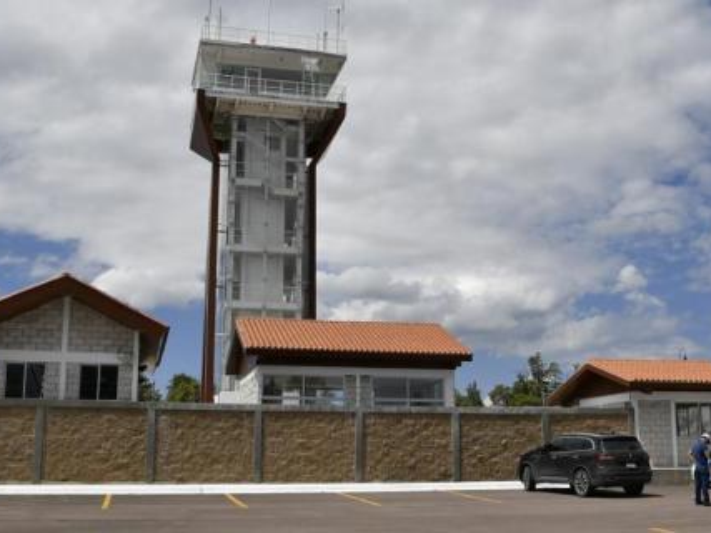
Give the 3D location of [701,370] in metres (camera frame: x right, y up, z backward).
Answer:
(12.73, -3.83, -35.17)

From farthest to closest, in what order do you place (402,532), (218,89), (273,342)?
(218,89) > (273,342) > (402,532)

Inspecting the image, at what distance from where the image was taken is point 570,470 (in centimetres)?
2537

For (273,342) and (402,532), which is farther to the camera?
(273,342)

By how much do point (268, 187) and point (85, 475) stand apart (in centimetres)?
2914

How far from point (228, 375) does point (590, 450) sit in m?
19.9

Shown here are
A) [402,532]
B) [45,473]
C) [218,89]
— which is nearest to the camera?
[402,532]

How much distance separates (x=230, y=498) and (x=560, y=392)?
19.7 m

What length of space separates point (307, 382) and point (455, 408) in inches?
204

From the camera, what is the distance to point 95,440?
89.7 ft

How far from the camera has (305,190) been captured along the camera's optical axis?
2189 inches

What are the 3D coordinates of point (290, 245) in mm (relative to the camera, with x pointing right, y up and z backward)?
(-3647, 1170, -54367)

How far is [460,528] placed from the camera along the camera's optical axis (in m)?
16.8

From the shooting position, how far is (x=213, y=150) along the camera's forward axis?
56773 mm

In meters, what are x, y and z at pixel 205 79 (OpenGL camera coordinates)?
(-8.47, 10.59, -54.84)

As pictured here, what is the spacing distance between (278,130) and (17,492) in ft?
111

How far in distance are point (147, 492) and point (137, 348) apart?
233 inches

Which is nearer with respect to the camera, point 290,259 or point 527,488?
point 527,488

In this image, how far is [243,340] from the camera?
105ft

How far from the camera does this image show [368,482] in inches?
1148

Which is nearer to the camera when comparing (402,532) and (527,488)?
(402,532)

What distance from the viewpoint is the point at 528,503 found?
73.6 feet

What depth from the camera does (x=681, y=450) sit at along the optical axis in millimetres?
33953
